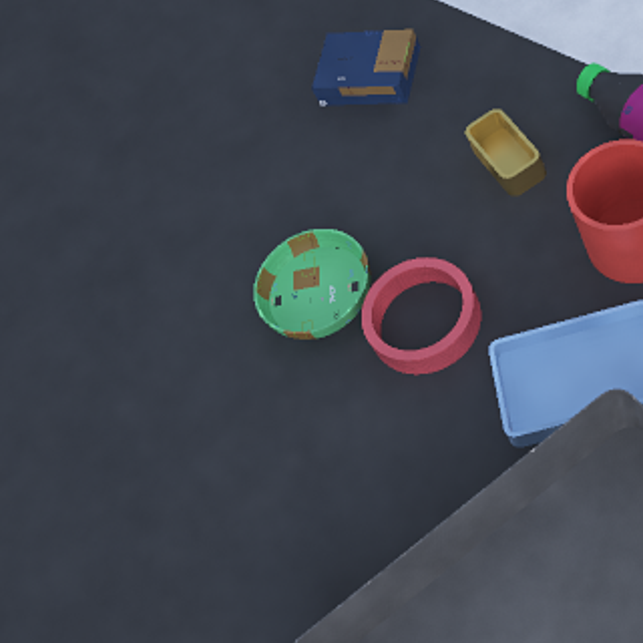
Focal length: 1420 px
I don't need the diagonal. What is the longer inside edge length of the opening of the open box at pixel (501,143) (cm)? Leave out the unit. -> 6.5
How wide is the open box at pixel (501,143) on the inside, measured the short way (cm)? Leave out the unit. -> 3.1
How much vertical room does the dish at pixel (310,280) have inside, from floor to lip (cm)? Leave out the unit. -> 1.8
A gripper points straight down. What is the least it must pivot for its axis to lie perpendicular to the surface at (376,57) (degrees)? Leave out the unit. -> 0
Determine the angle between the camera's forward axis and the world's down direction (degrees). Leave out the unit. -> 36
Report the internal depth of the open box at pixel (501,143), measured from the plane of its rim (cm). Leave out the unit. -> 2.3
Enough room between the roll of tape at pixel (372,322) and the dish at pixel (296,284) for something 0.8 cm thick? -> no
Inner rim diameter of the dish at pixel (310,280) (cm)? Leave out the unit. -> 9.6
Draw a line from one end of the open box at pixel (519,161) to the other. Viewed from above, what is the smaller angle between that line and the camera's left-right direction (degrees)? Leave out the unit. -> 62
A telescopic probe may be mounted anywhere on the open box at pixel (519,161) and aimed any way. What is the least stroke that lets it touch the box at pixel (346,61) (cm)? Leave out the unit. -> 8.6
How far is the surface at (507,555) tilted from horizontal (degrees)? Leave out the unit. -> 0
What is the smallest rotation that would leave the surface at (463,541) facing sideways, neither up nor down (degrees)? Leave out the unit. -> 1
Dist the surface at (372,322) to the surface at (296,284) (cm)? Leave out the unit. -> 9.7
